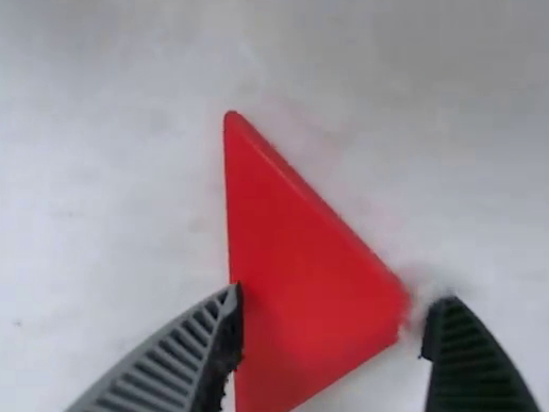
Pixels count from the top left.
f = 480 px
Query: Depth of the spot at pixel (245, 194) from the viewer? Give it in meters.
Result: 0.116 m
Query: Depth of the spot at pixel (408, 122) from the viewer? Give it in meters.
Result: 0.108 m
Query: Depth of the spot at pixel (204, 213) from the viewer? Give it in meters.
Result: 0.128 m
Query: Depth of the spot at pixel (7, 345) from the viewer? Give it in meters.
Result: 0.165 m
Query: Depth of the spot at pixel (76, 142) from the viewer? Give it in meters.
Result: 0.131 m
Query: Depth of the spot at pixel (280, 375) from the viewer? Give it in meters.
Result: 0.130 m
